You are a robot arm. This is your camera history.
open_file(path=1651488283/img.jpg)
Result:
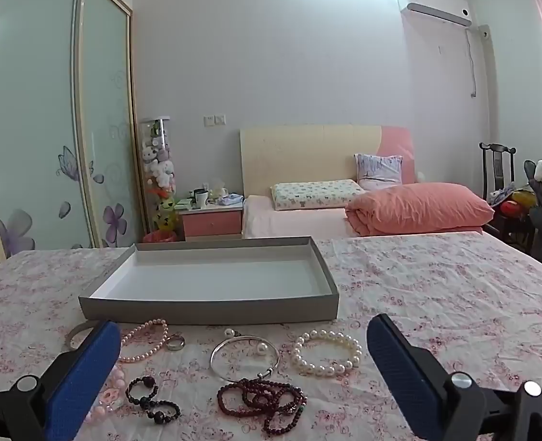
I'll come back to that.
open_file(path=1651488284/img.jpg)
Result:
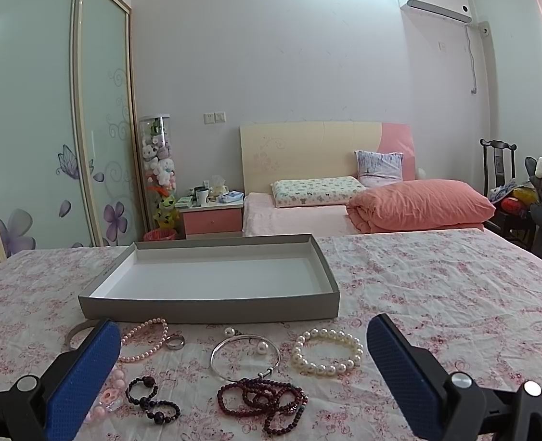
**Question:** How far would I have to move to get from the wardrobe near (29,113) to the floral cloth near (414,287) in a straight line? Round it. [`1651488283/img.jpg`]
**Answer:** 156 cm

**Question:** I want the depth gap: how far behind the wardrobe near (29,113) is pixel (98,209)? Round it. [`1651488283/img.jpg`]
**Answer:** 66 cm

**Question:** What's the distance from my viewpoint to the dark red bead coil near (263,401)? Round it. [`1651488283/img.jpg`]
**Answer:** 21 cm

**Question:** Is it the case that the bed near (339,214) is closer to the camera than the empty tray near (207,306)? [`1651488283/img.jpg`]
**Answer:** no

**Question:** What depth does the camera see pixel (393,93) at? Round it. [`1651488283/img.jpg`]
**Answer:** 231 cm

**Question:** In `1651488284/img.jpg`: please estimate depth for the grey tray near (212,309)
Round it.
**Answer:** 32 cm

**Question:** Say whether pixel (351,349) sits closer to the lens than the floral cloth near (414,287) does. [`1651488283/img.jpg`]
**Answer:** yes

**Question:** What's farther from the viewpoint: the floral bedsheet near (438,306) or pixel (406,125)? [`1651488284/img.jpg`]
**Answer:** pixel (406,125)

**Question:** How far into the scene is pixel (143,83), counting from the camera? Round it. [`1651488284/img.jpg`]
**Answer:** 216 cm

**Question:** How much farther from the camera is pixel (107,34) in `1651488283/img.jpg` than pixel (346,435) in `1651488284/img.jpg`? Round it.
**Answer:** 146 cm

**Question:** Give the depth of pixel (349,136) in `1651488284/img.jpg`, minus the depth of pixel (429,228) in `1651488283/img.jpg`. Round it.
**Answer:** 110 cm

